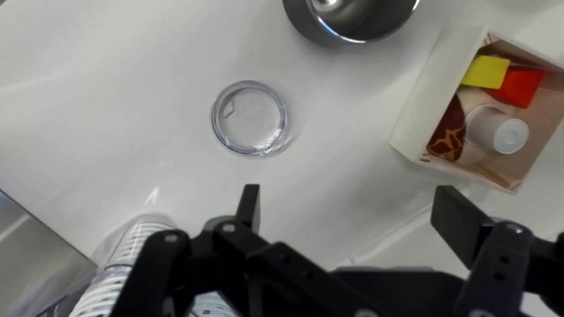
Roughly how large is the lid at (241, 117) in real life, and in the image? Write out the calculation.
True span ≈ 7.8 cm
Edge pixels: (211, 117), (287, 117)
Span in the image = 287 - 211 = 76 px
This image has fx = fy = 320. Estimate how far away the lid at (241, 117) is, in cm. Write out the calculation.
Distance = focal length * true span / span in the image = 320 * 7.8 / 76 = 32.8 cm
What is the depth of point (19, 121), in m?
0.308
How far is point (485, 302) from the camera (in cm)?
7.3
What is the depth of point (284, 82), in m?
0.326
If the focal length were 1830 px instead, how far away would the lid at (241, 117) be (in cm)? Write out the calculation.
Distance = focal length * true span / span in the image = 1830 * 7.8 / 76 = 187.8 cm
